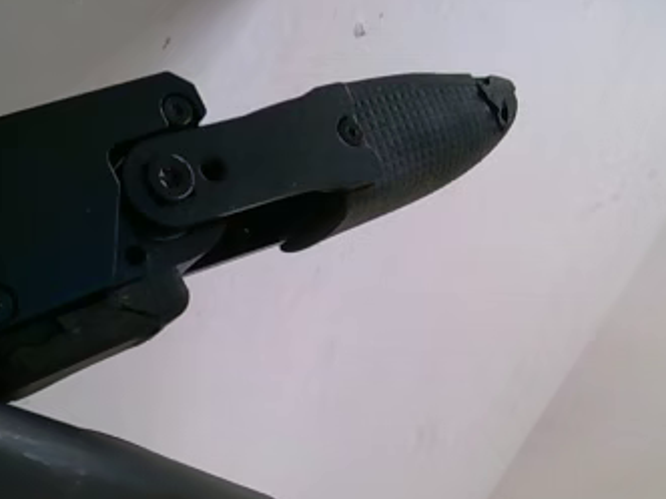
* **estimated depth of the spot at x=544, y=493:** 86 centimetres.
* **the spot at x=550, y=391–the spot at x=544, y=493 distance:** 21 centimetres.
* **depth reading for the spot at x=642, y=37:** 56 centimetres.
